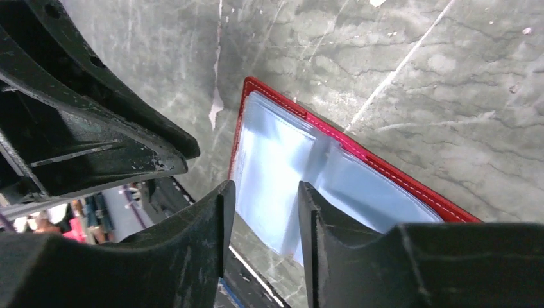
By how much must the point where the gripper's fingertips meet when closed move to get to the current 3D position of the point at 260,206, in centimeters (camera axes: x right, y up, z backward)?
(-0.7, -2.1, -5.6)

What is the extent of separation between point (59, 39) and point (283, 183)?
0.15 metres

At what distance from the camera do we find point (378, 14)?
0.12m

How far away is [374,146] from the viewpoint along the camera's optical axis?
0.451 feet

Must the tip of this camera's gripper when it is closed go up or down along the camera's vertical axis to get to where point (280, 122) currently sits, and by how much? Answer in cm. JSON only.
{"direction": "up", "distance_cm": 3.8}

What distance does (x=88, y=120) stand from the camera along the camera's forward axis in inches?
5.72

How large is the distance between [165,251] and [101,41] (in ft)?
1.57

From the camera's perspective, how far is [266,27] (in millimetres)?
170

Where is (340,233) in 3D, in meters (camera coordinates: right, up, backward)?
(0.018, -0.022, -0.077)

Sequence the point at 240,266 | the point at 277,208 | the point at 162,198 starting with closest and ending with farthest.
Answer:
the point at 277,208, the point at 240,266, the point at 162,198

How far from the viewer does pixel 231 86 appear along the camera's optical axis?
0.690 feet

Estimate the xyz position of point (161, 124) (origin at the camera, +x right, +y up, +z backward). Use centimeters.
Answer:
(-6.8, 1.6, -16.4)

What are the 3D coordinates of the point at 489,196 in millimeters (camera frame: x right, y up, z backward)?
(83, -17, -107)

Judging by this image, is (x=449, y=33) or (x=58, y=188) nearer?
(x=449, y=33)

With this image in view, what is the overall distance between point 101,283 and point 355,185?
122 millimetres

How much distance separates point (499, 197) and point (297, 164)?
0.10 m

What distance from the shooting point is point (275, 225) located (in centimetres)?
19.5

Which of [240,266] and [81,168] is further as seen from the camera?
[240,266]

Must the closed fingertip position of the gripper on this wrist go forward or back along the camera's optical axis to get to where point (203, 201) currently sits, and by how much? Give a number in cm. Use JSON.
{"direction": "back", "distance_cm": 3.7}

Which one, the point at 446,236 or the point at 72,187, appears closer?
the point at 446,236

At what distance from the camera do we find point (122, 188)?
0.52 meters

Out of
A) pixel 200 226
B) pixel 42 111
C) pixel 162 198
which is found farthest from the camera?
pixel 162 198

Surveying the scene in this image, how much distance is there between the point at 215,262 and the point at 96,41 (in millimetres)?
477

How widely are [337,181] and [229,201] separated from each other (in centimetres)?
5.9

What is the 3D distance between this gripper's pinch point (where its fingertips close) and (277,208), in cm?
4.6

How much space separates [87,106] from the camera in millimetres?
141

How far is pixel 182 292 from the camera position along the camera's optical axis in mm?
69
